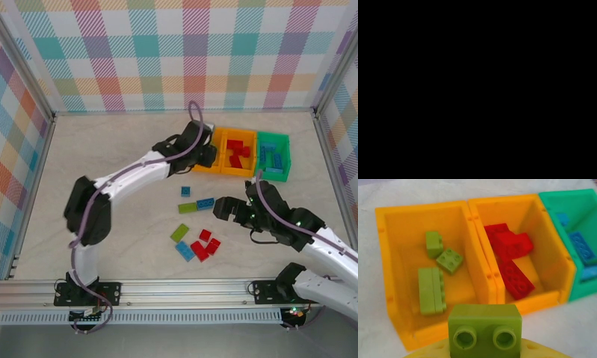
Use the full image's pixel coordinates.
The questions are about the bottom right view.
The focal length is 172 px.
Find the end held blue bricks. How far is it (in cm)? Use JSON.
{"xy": [583, 246], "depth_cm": 32.9}
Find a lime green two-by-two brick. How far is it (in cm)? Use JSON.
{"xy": [484, 329], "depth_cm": 7.1}
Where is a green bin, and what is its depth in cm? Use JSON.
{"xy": [594, 288], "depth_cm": 28.1}
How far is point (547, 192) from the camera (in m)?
0.283
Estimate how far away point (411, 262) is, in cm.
27.4
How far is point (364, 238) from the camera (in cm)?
27.9
